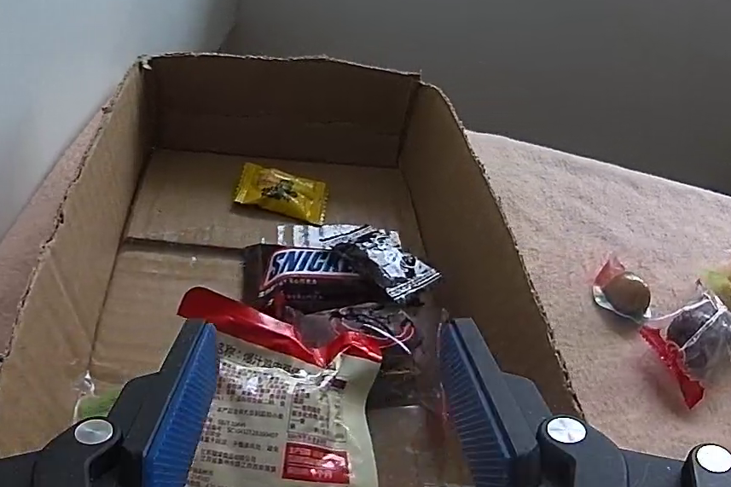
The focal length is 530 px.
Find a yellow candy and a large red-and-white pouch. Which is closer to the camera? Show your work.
Yellow candy: pixel (276, 191), depth ≈ 26.8 cm
Large red-and-white pouch: pixel (280, 448), depth ≈ 14.1 cm
Comparison: 14.1 < 26.8
Closer to the camera: large red-and-white pouch
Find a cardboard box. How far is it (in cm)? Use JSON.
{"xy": [513, 267], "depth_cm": 19.1}
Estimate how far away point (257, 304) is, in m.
0.221
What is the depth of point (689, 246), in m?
0.317
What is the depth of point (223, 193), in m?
0.276
